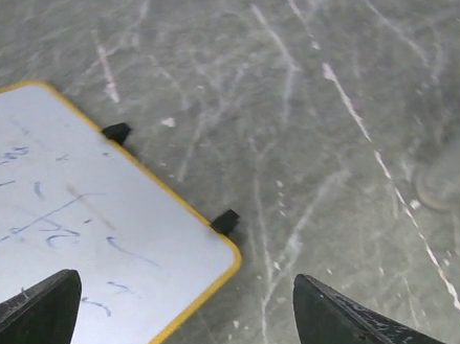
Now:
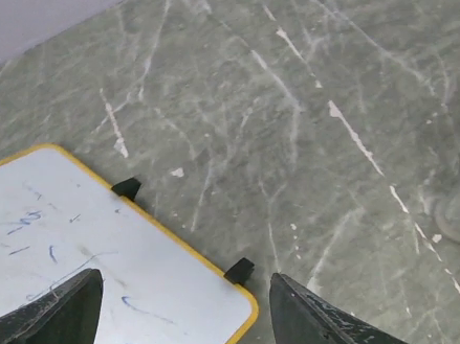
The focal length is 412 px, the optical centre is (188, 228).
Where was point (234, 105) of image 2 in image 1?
[229, 58]
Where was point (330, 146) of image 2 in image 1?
[322, 108]
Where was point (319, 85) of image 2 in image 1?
[316, 46]
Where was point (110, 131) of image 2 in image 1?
[101, 74]
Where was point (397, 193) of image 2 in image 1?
[382, 159]
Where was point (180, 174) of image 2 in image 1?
[171, 123]
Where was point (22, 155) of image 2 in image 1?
[9, 89]
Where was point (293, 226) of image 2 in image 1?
[280, 183]
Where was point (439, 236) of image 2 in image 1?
[417, 203]
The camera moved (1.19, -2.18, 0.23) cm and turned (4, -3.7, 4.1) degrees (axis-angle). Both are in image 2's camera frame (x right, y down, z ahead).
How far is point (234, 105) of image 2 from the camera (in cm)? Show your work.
Match in image 1: (229, 58)
Lens distortion: small
With the camera's turn undone = (229, 58) rotated by (-4, 3.7, -4.1) degrees = (244, 86)
Disparity in y = 86 − 105 = -19 px
Pixels from centre = 86 − 228 = -142 px
Depth = (focal length × move down − pixels from centre × move ahead) ÷ disparity = (412 × (-2.18) − (-142) × 0.23) ÷ (-19) = (-898.16 − (-32.66)) ÷ (-19) = -865.5 ÷ (-19) = 45.6 cm
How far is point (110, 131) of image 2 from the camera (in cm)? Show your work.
Match in image 1: (101, 74)
Lens distortion: small
With the camera's turn undone = (101, 74) rotated by (-4, 3.7, -4.1) degrees = (121, 113)
Disparity in y = 113 − 131 = -18 px
Pixels from centre = 113 − 228 = -115 px
Depth = (focal length × move down − pixels from centre × move ahead) ÷ disparity = (412 × (-2.18) − (-115) × 0.23) ÷ (-18) = (-898.16 − (-26.45)) ÷ (-18) = -871.71 ÷ (-18) = 48.4 cm
